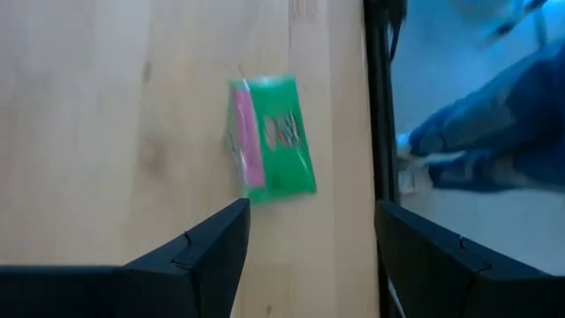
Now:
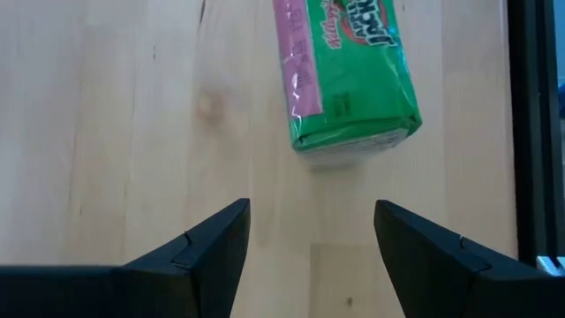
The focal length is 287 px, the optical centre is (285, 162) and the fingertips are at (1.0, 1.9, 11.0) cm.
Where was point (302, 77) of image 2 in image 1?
[252, 162]
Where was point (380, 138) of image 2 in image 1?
[294, 197]
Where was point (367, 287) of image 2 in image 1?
[282, 296]
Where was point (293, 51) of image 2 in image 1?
[246, 144]
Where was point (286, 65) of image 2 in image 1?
[242, 153]
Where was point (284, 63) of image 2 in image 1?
[240, 149]
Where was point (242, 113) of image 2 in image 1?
[180, 159]
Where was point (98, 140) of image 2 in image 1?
[33, 178]
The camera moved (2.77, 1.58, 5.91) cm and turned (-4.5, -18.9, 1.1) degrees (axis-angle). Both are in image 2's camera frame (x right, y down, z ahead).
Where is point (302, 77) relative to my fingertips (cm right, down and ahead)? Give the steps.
Same point in image 1: (252, 162)
Lens distortion: small
With the camera's turn undone = (252, 162) rotated by (4.5, 18.9, -1.1) degrees = (348, 139)
Disparity in y = 139 - 77 = 62 px
Pixels from centre = 139 - 162 = -23 px
Depth = (focal length * move down - pixels from centre * move ahead) / disparity = (287 * 1.58 - (-23) * 5.91) / 62 = (453.46 - (-135.93)) / 62 = 589.39 / 62 = 9.5 cm
Right of the camera = (x - centre x) * depth / focal length = (302 - 285) * 9.5 / 287 = 0.6 cm
Down from the camera = (y - centre y) * depth / focal length = (77 - 162) * 9.5 / 287 = -2.8 cm
From the fingertips = (right, down, depth) - fingertips = (0.6, -2.8, 9.5) - (1.0, 1.9, 11.0) = (-0.4, -4.7, -1.5) cm
Between the fingers? no
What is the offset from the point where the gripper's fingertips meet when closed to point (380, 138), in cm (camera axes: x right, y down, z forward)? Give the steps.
Same point in image 1: (294, 197)
Lens distortion: small
With the camera's turn undone = (294, 197) rotated by (4.5, 18.9, -1.1) degrees = (394, 175)
Disparity in y = 175 - 138 = 37 px
Pixels from centre = 175 - 162 = 13 px
Depth = (focal length * move down - pixels from centre * move ahead) / disparity = (287 * 1.58 - 13 * 5.91) / 37 = (453.46 - 76.83) / 37 = 376.63 / 37 = 10.2 cm
Right of the camera = (x - centre x) * depth / focal length = (380 - 285) * 10.2 / 287 = 3.4 cm
Down from the camera = (y - centre y) * depth / focal length = (138 - 162) * 10.2 / 287 = -0.9 cm
From the fingertips = (right, down, depth) - fingertips = (3.4, -0.9, 10.2) - (1.0, 1.9, 11.0) = (2.4, -2.8, -0.8) cm
Between the fingers? no
